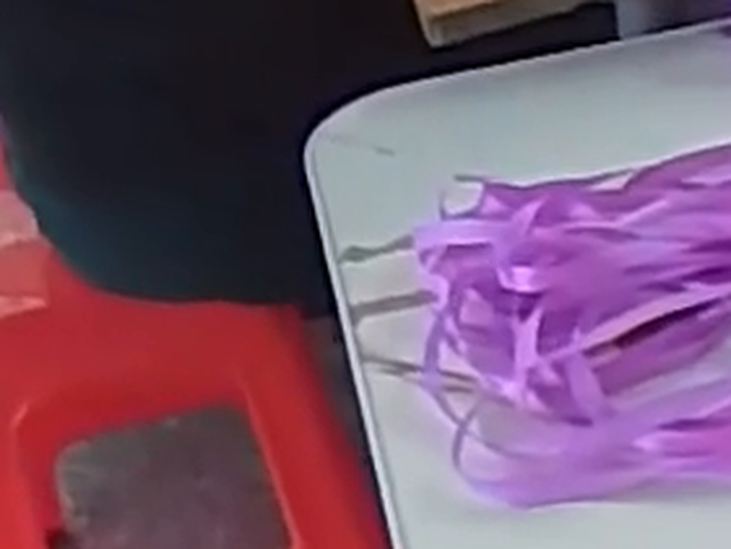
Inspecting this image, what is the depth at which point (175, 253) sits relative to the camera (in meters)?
1.24

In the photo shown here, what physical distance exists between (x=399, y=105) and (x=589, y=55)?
0.10m

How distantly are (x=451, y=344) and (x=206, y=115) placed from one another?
492mm

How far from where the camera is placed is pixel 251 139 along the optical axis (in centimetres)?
111.6

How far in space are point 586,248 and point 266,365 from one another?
0.70 m

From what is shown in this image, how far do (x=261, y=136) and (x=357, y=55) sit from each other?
9.6 centimetres

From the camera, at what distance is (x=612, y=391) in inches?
24.21

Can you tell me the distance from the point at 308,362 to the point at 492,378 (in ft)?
2.28

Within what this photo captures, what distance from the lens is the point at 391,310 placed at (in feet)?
2.31

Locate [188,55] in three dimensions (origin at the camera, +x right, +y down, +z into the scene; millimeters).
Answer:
(-106, -133, 1086)

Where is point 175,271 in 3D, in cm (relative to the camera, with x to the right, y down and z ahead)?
(-13.2, -0.1, 124.3)

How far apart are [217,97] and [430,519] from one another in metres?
0.56

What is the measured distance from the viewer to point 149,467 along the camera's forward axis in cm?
192.2

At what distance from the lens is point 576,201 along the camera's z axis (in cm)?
68.3

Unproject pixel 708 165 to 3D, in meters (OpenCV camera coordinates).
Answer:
(0.148, -0.048, 0.731)

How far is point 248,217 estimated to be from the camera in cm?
117.9

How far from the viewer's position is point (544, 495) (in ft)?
1.90

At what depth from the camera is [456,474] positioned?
23.31 inches
